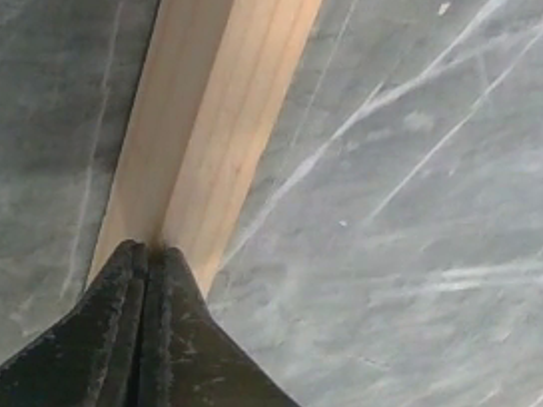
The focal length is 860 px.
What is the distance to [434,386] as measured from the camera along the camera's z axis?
0.294m

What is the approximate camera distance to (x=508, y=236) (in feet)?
0.798

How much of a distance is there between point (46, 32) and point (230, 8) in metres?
0.032

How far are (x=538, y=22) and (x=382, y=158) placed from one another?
0.043 m

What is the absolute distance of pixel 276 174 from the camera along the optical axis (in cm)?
18.1

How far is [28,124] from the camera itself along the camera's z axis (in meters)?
0.143

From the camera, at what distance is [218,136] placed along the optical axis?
0.135 meters

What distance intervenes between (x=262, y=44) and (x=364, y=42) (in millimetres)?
44

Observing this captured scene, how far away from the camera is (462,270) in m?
0.246

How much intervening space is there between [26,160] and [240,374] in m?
0.075

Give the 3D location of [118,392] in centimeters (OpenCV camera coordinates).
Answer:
(-1.5, 1.8, 8.5)

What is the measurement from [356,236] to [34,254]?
80 mm

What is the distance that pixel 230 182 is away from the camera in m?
0.144

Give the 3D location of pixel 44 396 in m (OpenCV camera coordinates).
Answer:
(-0.022, 0.018, 0.082)

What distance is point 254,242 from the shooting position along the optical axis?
0.195 metres

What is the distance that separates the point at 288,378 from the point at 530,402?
138 mm

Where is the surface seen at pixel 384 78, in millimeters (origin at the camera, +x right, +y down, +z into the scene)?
(22, -25, 175)

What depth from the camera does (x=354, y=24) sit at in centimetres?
16.1
